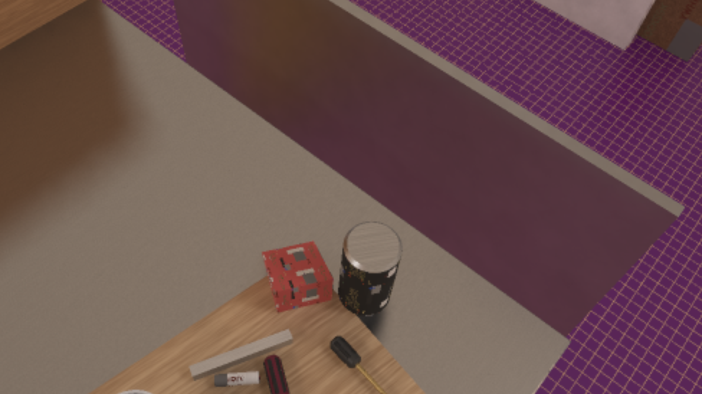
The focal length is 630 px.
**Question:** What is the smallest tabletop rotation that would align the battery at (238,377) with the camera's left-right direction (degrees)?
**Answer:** 6 degrees

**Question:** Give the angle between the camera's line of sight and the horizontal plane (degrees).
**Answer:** 55 degrees

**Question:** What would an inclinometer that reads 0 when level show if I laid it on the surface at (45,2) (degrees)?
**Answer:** 90 degrees

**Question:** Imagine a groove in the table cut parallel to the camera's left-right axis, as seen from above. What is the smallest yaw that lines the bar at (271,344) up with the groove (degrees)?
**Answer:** 24 degrees

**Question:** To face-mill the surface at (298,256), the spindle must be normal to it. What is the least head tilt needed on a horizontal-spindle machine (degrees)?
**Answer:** 57 degrees

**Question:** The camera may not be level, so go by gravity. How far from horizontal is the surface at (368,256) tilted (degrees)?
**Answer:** 0 degrees

